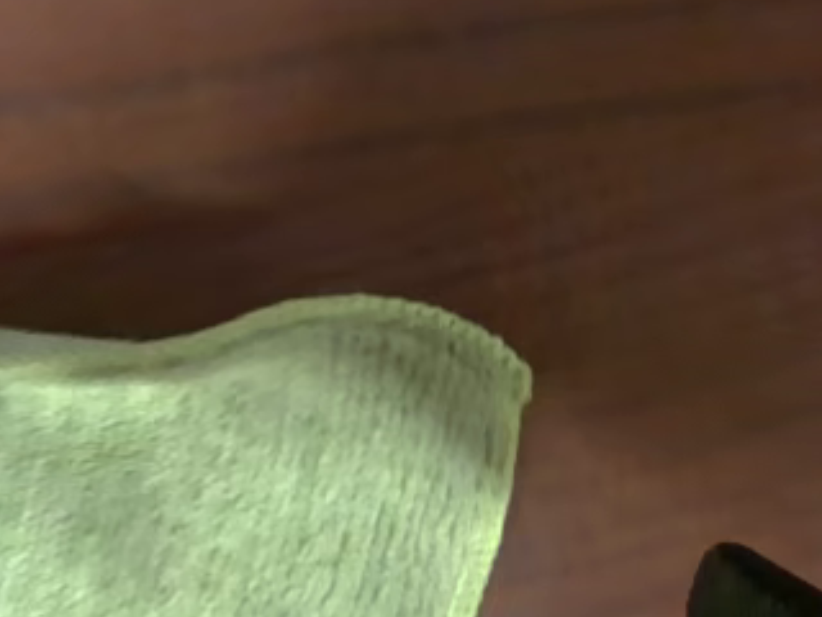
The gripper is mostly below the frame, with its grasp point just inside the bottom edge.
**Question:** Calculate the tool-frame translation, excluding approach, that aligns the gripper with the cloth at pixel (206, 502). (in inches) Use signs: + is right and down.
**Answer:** (-0.7, 0.9)

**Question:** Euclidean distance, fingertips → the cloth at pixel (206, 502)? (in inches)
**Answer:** 2.1

